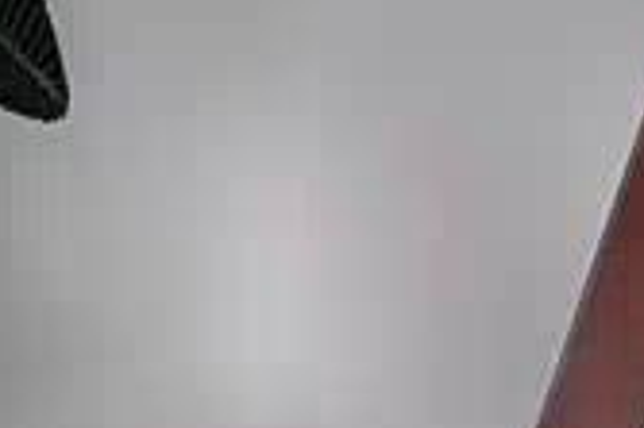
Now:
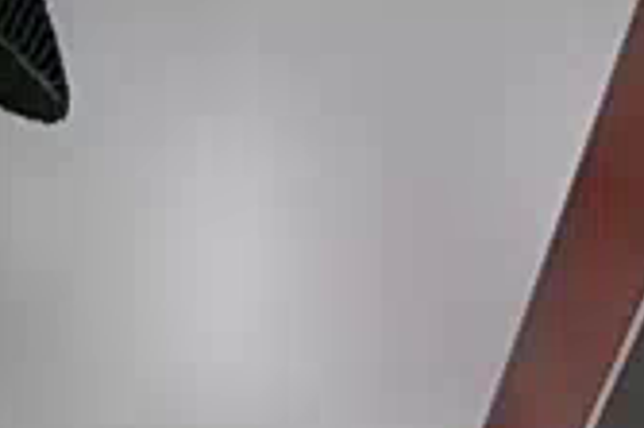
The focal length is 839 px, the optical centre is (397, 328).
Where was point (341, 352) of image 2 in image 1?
[382, 342]
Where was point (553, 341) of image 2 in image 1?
[603, 356]
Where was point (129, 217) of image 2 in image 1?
[149, 182]
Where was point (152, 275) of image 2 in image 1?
[176, 248]
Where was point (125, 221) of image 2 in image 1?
[145, 186]
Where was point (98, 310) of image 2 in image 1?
[118, 284]
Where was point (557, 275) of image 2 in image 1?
[606, 289]
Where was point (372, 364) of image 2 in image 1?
[416, 356]
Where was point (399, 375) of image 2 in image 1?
[445, 370]
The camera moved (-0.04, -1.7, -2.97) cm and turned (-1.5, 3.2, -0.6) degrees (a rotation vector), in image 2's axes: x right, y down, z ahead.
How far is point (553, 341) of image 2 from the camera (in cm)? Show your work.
In image 1: (603, 356)
Lens distortion: small
Without the rotation = (603, 356) rotated by (1.5, -3.2, 0.6) degrees = (554, 336)
Disparity in y = 336 - 341 = -5 px, too small to triangulate
Estimated depth ≈ 280.1 cm
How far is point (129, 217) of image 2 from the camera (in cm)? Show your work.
In image 1: (149, 182)
Lens distortion: small
Without the rotation = (149, 182) rotated by (1.5, -3.2, 0.6) degrees = (97, 153)
Disparity in y = 153 - 217 = -64 px
Pixels from centre = 153 - 328 = -175 px
Depth = (focal length · move down - pixels from centre · move ahead) / disparity = (839 · (-1.7) - (-175) · (-2.97)) / (-64) = (-1426.3 - 519.75) / (-64) = -1946.05 / (-64) = 30.4 cm
